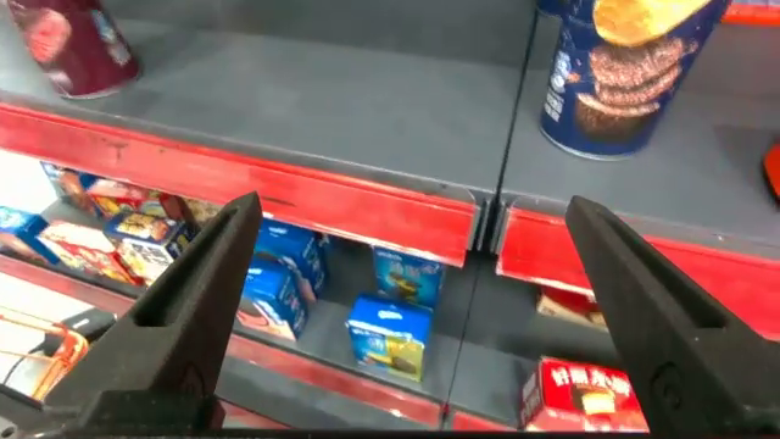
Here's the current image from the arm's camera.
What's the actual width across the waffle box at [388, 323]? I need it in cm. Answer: 9.0cm
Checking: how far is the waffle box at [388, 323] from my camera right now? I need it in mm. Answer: 453mm
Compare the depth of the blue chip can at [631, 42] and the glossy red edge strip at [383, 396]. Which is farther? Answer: The glossy red edge strip
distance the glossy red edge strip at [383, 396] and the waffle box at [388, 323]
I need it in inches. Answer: 5.7in
